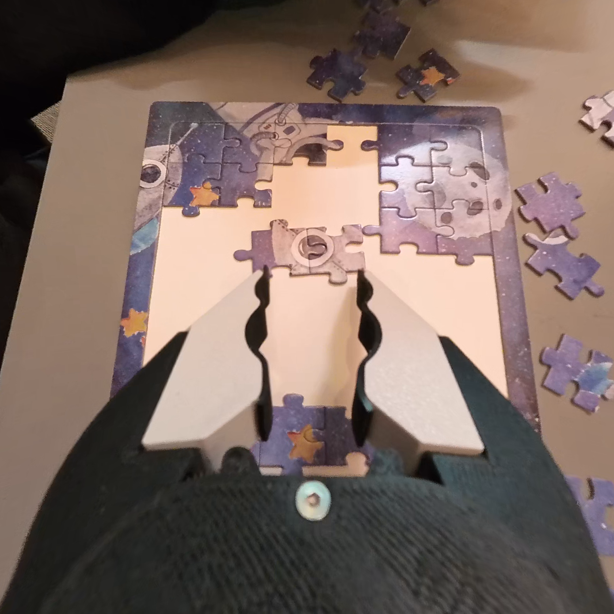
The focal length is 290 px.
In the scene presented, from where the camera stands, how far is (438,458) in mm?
61

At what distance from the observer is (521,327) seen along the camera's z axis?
154 millimetres

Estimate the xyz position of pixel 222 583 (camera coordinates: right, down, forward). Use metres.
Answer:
(-0.012, 0.039, 0.043)

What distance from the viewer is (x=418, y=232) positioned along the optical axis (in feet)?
0.54

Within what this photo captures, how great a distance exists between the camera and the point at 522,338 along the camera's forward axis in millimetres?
153

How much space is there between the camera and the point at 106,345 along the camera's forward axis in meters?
0.16

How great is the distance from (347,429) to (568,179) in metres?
0.19

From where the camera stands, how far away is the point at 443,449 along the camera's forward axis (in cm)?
6.2

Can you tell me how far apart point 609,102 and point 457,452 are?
9.79 inches

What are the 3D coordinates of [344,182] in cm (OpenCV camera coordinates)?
(2.2, -7.5, 17.2)

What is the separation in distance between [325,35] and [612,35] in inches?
7.47

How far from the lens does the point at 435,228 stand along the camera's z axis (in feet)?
0.54

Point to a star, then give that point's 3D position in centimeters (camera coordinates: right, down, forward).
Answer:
[305,435], at (0.0, 6.4, 14.9)

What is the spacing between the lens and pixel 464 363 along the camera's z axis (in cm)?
8.1

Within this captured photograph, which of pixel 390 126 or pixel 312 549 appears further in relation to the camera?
pixel 390 126

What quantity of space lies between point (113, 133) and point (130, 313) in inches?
4.48

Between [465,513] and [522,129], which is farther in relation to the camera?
[522,129]

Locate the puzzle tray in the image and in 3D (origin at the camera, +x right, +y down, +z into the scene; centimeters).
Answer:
[510, 288], at (11.2, -1.1, 15.8)

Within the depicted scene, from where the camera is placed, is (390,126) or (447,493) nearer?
(447,493)
